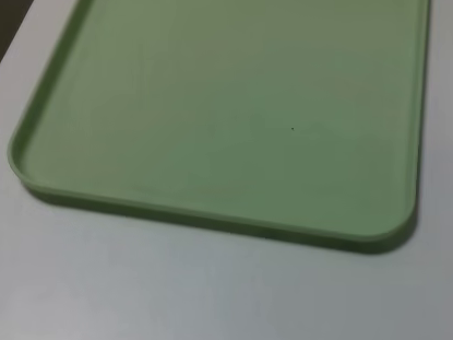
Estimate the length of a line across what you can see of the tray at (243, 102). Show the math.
Physical size ≈ 26.1 cm
Edges: (38, 87), (421, 113)
Apparent size = √((421 - 38)² + (113 - 87)²) = 384 px
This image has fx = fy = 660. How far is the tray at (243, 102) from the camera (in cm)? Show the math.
Depth = focal length × physical size / apparent size = 660 × 26.1 / 384 = 44.9 cm
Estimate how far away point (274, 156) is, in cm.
42.9
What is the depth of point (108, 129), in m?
0.442
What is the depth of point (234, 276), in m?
0.390
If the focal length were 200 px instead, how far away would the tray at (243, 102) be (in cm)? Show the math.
Depth = focal length × physical size / apparent size = 200 × 26.1 / 384 = 13.6 cm
